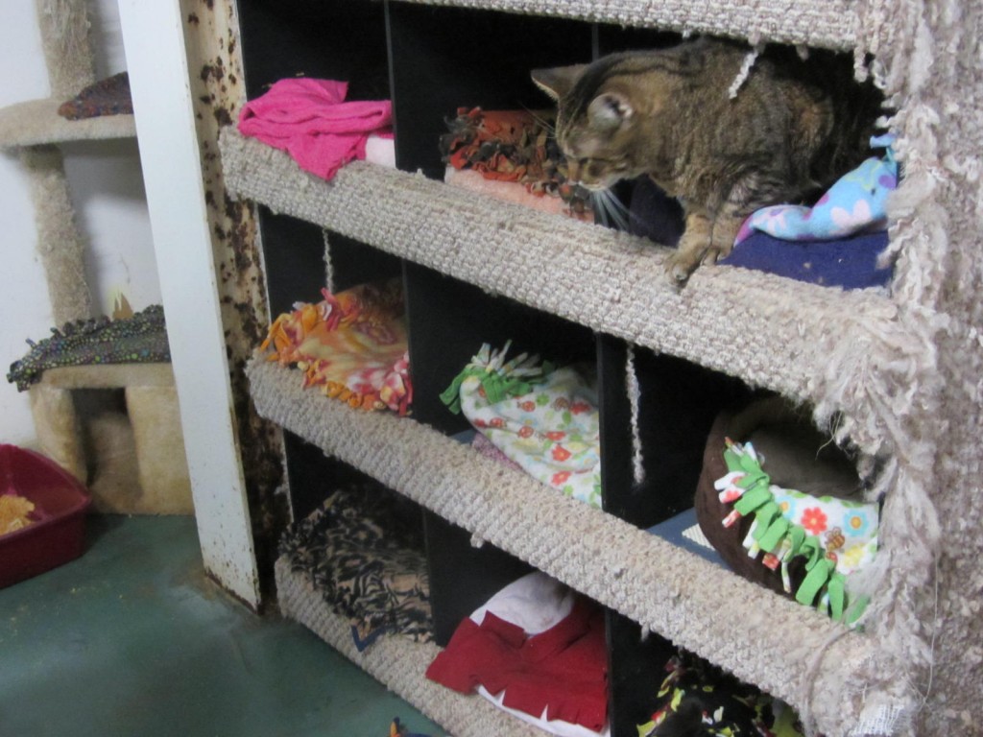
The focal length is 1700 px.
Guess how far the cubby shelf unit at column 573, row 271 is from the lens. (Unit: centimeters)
About 226.4 cm.
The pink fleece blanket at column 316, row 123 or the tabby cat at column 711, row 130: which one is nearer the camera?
The tabby cat.
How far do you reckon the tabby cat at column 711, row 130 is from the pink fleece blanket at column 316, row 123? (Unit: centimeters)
About 78.3 cm.
